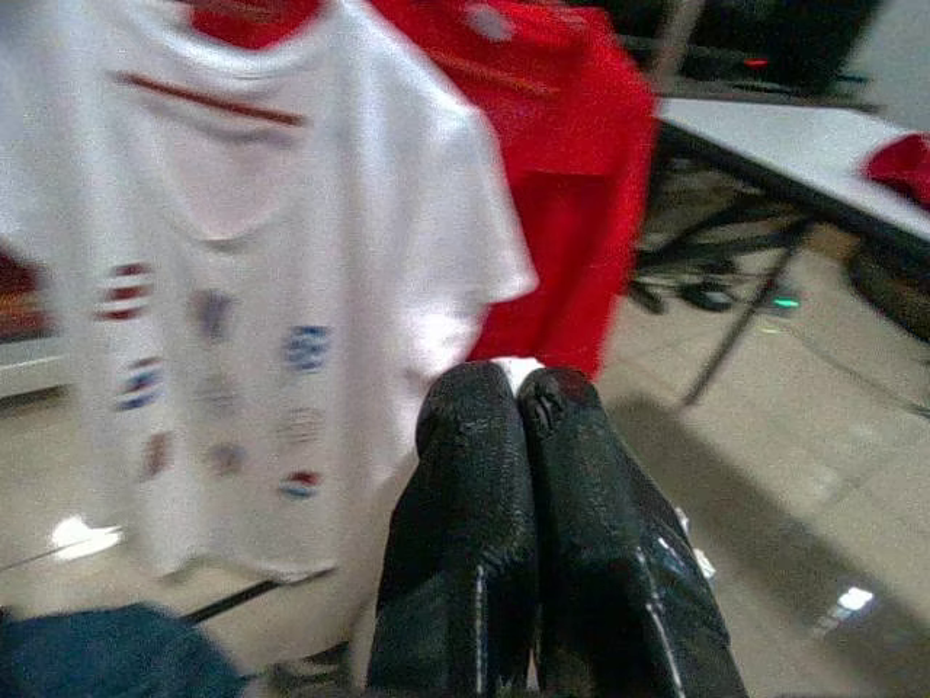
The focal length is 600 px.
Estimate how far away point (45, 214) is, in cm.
42.9
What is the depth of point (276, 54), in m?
0.366
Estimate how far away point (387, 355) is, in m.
0.449
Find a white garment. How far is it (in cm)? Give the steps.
Position in the image: (279, 279)
Endpoints: (70, 292), (532, 282)
Span in pixels = sqrt((532 - 70)**2 + (292 - 282)**2) = 462 px
Physical span ~ 35.5 cm
Distance from the camera = focal length * physical span / span in pixels = 600 * 35.5 / 462 = 46.1 cm
